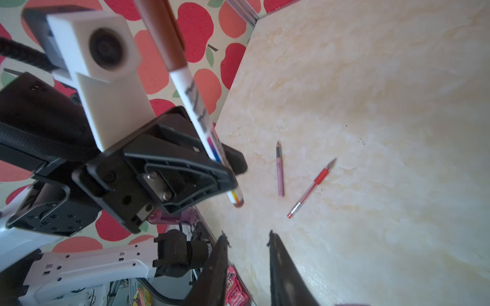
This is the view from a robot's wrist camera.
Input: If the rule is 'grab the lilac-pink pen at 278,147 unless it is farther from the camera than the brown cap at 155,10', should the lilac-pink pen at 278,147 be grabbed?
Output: No.
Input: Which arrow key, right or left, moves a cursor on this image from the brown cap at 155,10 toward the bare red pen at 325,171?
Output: Right.
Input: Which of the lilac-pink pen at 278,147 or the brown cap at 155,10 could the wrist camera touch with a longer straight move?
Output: The lilac-pink pen.
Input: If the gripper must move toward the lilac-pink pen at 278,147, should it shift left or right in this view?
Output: Right.
